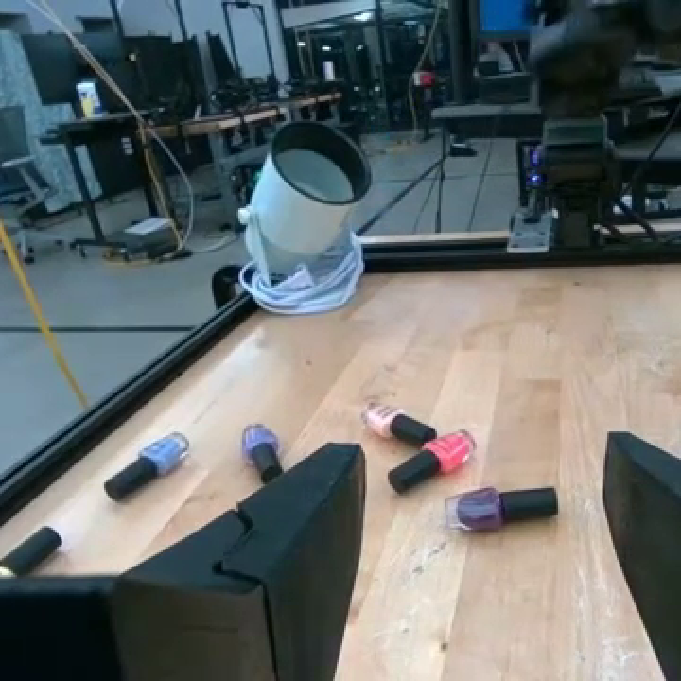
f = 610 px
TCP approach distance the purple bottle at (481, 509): 19.5 centimeters
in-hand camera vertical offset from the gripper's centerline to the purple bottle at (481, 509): 14.7 centimeters down
